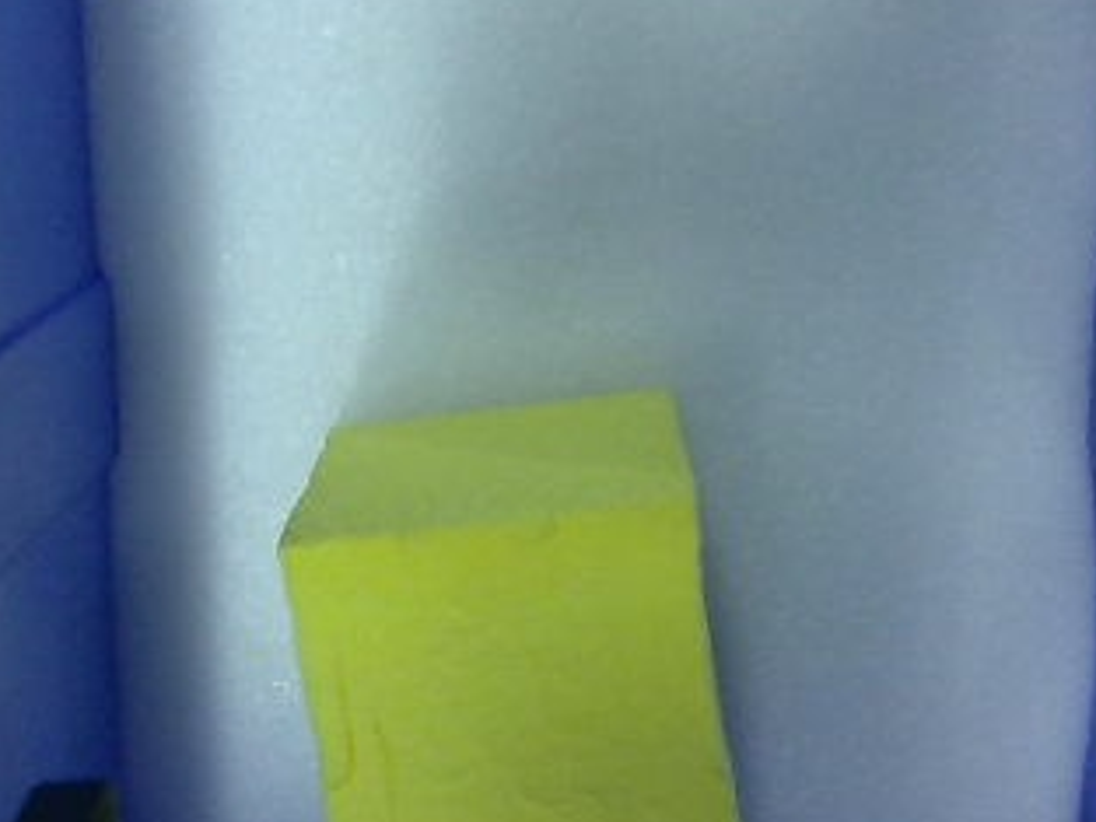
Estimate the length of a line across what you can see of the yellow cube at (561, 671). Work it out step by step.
Real span ≈ 5.7 cm
Endpoints: (310, 708), (712, 649)
Span in pixels = √((712 - 310)² + (708 - 649)²) = 406 px
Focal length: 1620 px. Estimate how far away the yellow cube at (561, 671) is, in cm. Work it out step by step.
Depth = focal length · real span / span in pixels = 1620 · 5.7 / 406 = 22.7 cm
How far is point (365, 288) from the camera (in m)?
0.28
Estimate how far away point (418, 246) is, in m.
0.28
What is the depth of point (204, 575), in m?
0.29
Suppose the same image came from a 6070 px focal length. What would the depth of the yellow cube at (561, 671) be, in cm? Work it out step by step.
Depth = focal length · real span / span in pixels = 6070 · 5.7 / 406 = 85.2 cm
